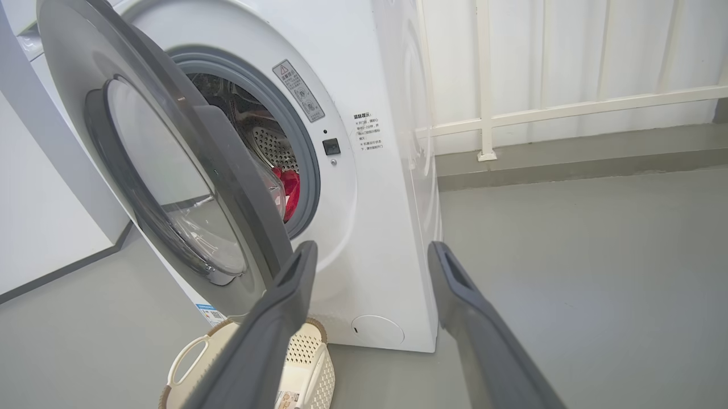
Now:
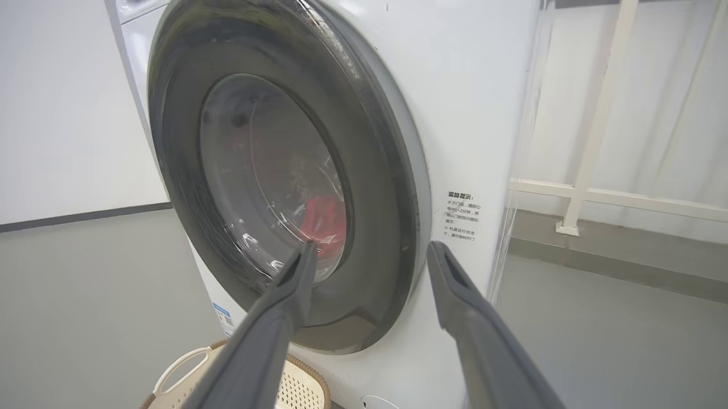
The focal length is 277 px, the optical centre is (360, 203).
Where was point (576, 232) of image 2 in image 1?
[495, 156]
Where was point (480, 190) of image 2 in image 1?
[373, 105]
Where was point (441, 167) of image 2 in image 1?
[342, 98]
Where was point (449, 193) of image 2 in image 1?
[354, 116]
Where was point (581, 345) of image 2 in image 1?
[517, 237]
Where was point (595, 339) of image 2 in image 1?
[526, 230]
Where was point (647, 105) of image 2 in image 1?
[518, 35]
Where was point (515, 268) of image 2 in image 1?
[453, 200]
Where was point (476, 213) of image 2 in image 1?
[377, 125]
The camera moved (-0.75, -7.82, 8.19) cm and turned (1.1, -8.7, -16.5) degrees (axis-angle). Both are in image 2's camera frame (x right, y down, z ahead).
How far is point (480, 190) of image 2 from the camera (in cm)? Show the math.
Same point in image 1: (373, 105)
Lens distortion: small
Corrected for the turn = (373, 105) rotated by (-1.1, 8.7, 16.5) degrees = (442, 122)
Parallax in y = 122 − 190 = -68 px
Pixels from centre = 122 − 203 = -81 px
Depth = (focal length × move down − pixels from centre × move ahead) ÷ parallax = (277 × (-7.82) − (-81) × 8.19) ÷ (-68) = (-2166.14 − (-663.39)) ÷ (-68) = -1502.75 ÷ (-68) = 22.1 cm
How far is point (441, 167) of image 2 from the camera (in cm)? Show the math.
Same point in image 1: (342, 98)
Lens distortion: small
Corrected for the turn = (342, 98) rotated by (-1.1, 8.7, 16.5) degrees = (414, 108)
Parallax in y = 108 − 167 = -59 px
Pixels from centre = 108 − 203 = -95 px
Depth = (focal length × move down − pixels from centre × move ahead) ÷ parallax = (277 × (-7.82) − (-95) × 8.19) ÷ (-59) = (-2166.14 − (-778.05)) ÷ (-59) = -1388.09 ÷ (-59) = 23.5 cm
